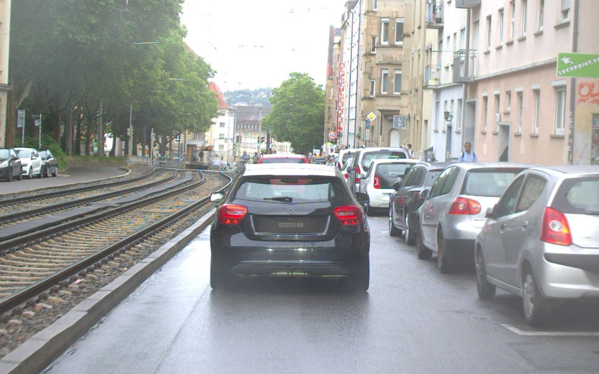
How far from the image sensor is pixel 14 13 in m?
76.1

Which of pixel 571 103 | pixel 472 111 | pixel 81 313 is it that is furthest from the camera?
pixel 472 111

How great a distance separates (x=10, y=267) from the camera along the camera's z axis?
57.6 ft

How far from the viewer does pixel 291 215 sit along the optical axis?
46.4 feet

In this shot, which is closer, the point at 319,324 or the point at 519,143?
the point at 319,324

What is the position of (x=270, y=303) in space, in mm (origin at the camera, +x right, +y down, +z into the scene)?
(-303, 1216, 14108)

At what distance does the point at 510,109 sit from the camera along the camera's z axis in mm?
43615

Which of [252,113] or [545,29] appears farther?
[545,29]

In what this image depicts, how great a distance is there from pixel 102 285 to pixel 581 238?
5793 mm

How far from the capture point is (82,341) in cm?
1051

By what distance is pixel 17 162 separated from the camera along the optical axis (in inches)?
2253

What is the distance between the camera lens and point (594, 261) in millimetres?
11834

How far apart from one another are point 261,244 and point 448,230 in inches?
176

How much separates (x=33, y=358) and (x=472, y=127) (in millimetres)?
45672

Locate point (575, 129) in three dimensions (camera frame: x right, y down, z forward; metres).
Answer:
(6.73, -1.40, 32.75)

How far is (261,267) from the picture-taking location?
14.0 meters

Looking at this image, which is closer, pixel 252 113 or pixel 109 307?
pixel 109 307

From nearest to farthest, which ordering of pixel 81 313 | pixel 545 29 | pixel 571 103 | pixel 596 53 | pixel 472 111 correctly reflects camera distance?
pixel 81 313, pixel 596 53, pixel 571 103, pixel 545 29, pixel 472 111

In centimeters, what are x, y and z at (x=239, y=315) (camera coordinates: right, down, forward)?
(-57, 122, 1282)

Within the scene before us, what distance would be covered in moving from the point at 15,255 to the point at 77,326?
8.45 m

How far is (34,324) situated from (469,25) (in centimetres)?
4381

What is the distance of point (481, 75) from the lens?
1878 inches

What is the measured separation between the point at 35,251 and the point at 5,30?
55.6 metres
